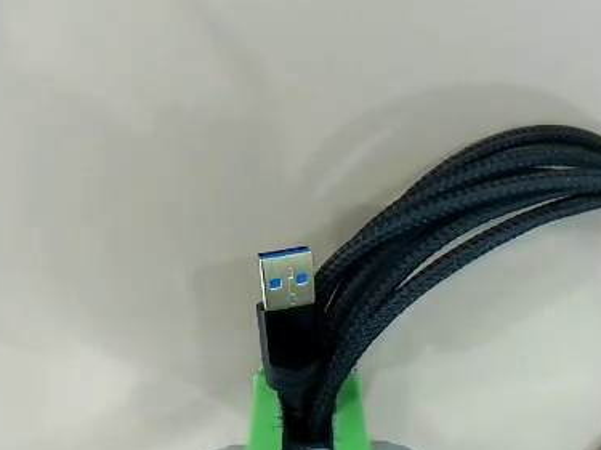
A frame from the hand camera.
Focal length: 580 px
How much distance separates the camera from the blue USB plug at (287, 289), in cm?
13 centimeters
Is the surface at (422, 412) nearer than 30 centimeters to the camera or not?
yes
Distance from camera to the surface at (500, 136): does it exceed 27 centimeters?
no
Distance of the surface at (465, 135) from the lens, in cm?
14 centimeters
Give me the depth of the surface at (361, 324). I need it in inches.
5 inches
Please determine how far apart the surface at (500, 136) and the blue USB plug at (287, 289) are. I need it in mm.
63 millimeters
